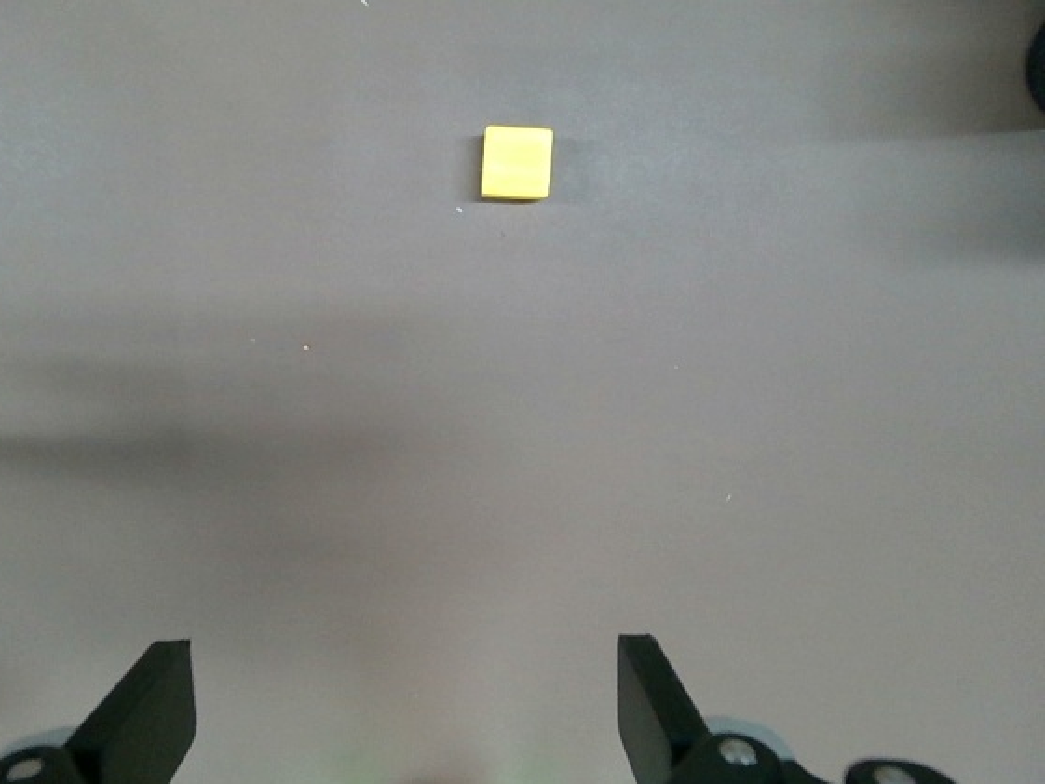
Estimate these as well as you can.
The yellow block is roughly 2.1 inches across.
